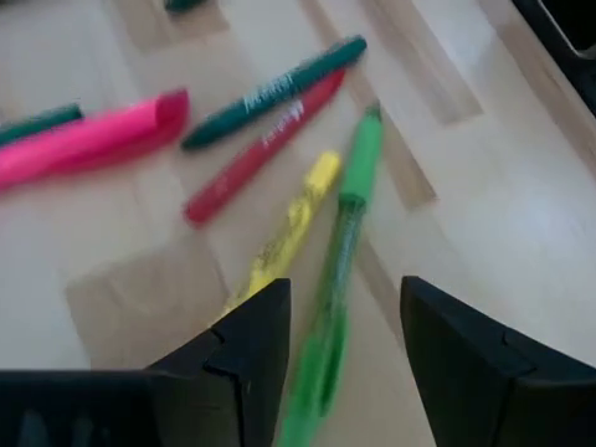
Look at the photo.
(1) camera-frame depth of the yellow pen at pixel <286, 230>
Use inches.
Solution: 5 inches
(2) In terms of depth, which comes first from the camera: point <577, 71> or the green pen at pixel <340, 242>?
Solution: The green pen at pixel <340, 242>
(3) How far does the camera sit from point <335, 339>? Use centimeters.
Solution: 13 centimeters
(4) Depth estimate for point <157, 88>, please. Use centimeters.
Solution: 15 centimeters
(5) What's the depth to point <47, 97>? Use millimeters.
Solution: 146 millimeters
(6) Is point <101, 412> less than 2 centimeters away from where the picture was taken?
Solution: No
